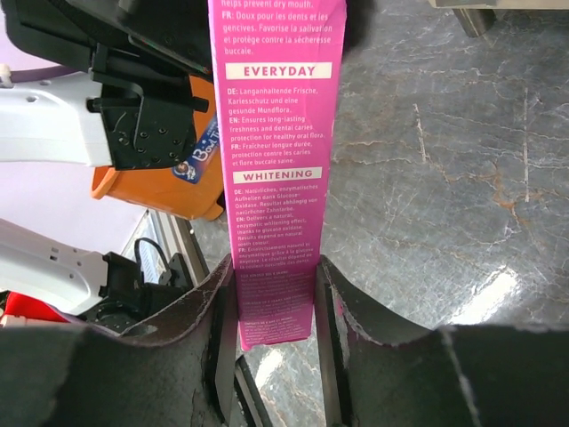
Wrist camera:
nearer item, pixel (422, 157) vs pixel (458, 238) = Pixel (458, 238)
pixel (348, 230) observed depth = 35.1 cm
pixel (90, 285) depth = 39.8 cm
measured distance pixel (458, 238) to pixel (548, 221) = 5.9 cm
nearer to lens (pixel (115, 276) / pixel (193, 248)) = Pixel (115, 276)
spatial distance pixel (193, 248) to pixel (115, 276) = 17.1 cm
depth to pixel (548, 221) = 23.2 cm
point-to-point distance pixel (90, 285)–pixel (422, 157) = 38.3 cm
